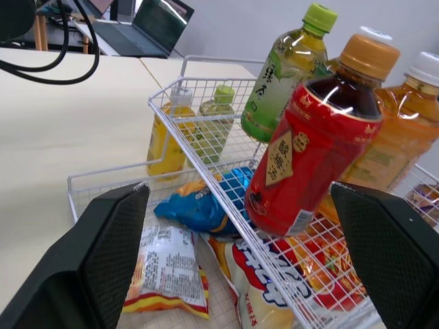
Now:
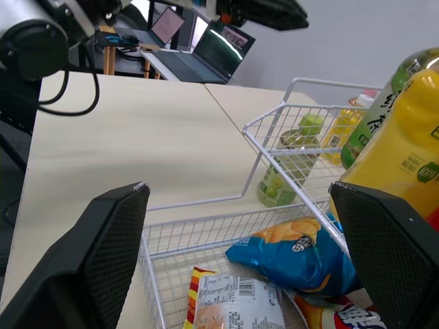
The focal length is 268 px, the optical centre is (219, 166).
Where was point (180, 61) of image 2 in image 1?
[118, 33]
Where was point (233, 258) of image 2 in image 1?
[159, 213]
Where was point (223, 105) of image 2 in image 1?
[159, 78]
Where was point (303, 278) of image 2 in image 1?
[204, 219]
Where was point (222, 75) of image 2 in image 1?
[163, 48]
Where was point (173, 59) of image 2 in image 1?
[110, 31]
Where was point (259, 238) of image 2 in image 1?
[177, 194]
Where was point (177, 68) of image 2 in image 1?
[115, 41]
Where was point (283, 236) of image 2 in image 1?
[192, 189]
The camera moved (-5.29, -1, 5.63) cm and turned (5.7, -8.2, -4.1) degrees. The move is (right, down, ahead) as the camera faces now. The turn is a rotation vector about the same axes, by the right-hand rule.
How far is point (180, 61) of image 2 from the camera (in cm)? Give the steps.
In image 1: (118, 33)
Lens distortion: small
Corrected for the turn = (118, 33) rotated by (-5.7, 8.2, 4.1) degrees = (171, 64)
Disparity in x = 171 - 180 = -9 px, too small to triangulate
Estimated depth ≈ 125.4 cm
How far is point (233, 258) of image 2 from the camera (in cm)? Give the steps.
In image 1: (159, 213)
Lens distortion: small
Corrected for the turn = (159, 213) rotated by (-5.7, 8.2, 4.1) degrees = (193, 237)
Disparity in x = 193 - 233 = -40 px
Pixels from centre = 193 - 219 = -26 px
Depth = (focal length × move right - pixels from centre × move ahead) / disparity = (268 × (-5.29) - (-26) × 5.63) / (-40) = (-1417.72 - (-146.38)) / (-40) = -1271.34 / (-40) = 31.8 cm
